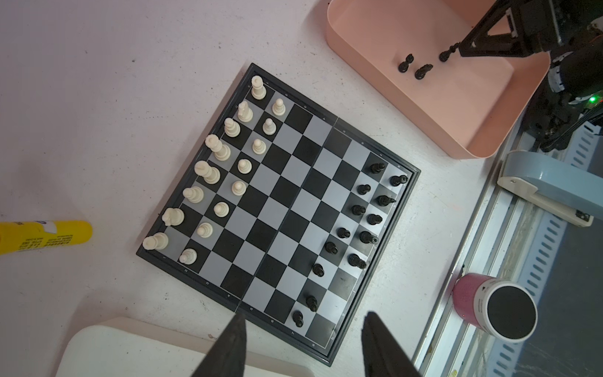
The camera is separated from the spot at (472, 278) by 313 mm.
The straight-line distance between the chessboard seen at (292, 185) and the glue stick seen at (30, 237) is 243 mm.
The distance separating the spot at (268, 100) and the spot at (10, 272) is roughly 343 mm.
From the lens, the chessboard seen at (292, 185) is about 297 mm away.
